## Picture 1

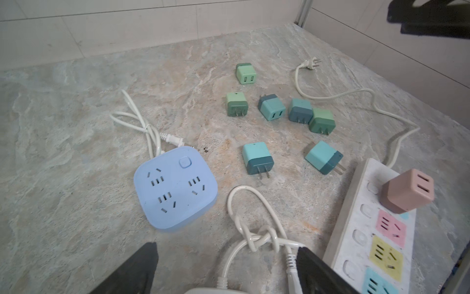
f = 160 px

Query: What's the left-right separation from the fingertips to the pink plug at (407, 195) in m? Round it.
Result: right 0.23 m
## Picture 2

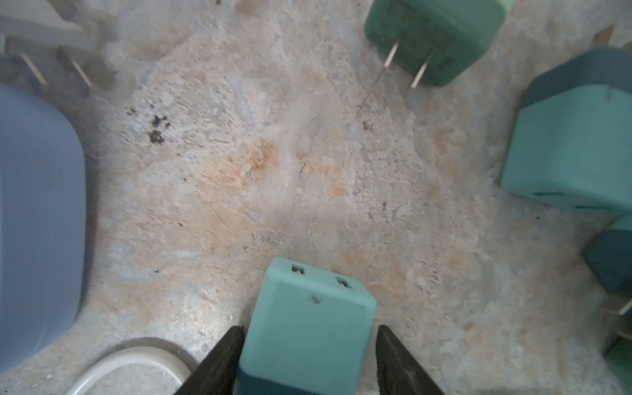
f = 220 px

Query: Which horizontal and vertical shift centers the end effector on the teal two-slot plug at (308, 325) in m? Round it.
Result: right 0.00 m, up 0.03 m
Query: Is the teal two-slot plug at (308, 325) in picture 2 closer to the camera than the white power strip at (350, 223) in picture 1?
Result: yes
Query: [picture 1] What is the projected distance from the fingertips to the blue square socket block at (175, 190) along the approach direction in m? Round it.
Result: about 0.11 m
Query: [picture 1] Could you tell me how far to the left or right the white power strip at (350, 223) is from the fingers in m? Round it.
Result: right 0.16 m
